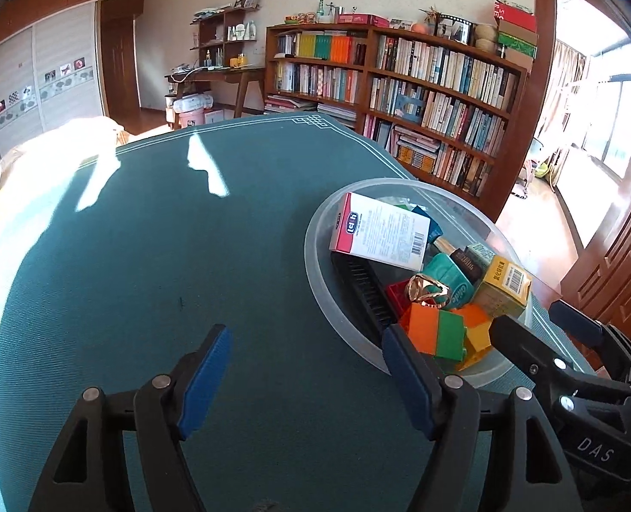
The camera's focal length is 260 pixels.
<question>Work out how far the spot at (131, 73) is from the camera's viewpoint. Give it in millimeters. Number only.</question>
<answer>2933</answer>
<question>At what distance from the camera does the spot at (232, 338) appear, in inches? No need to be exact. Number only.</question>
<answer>7</answer>
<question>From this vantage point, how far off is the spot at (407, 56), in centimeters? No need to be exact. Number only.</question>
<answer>102</answer>
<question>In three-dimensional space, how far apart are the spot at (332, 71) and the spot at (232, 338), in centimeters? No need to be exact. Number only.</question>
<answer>167</answer>
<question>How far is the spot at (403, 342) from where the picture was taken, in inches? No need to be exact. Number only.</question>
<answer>4</answer>
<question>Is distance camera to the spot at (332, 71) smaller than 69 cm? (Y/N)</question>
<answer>N</answer>
